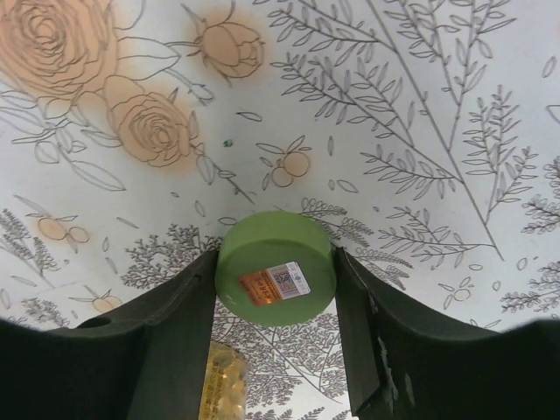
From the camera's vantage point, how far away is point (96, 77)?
0.364 feet

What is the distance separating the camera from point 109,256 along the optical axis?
0.500 feet

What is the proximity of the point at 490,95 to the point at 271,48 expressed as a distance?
7.4cm

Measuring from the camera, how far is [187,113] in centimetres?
11.8

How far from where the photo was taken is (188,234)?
0.146 meters

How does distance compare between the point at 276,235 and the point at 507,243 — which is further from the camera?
the point at 507,243

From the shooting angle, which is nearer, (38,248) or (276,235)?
(276,235)

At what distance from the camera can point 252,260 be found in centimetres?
12.9

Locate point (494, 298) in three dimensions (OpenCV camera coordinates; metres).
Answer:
(0.105, 0.042, 0.166)

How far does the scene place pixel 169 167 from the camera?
0.422 ft

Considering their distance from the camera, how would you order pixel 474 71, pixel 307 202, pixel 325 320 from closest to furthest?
pixel 474 71
pixel 307 202
pixel 325 320

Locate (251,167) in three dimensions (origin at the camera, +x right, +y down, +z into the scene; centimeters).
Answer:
(-1.1, -1.7, 12.9)

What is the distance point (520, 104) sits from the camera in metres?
0.115

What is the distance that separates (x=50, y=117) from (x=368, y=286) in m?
0.121

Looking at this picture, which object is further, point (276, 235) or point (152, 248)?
point (152, 248)

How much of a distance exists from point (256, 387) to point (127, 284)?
10.4cm

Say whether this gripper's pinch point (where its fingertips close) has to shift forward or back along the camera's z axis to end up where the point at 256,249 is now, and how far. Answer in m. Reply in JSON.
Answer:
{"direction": "back", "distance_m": 0.022}

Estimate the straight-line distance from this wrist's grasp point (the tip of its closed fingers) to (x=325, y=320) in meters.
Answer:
0.050

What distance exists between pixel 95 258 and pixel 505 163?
0.569 feet

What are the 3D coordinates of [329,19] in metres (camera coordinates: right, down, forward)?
(0.015, -0.058, 0.102)

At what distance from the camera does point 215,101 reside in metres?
0.115

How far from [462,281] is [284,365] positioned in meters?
0.106

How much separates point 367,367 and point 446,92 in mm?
90

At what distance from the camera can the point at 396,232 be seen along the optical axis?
0.475 feet

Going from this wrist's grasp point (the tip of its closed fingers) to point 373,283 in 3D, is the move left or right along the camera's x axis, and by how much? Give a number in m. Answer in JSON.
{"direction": "right", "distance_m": 0.030}

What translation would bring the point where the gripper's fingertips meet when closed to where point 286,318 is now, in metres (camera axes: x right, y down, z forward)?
(0.004, 0.025, -0.005)

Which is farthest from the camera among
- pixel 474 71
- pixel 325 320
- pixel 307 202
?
pixel 325 320
